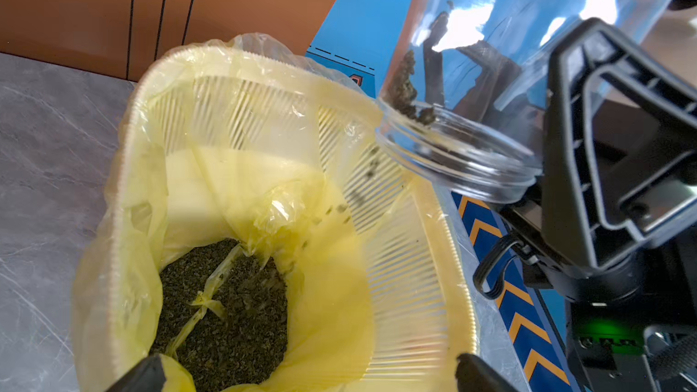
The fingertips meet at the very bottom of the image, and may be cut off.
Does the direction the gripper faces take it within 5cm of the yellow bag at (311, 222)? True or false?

false

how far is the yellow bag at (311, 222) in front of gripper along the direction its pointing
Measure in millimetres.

277

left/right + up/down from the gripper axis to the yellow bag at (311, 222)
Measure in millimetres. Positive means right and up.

-2, -116

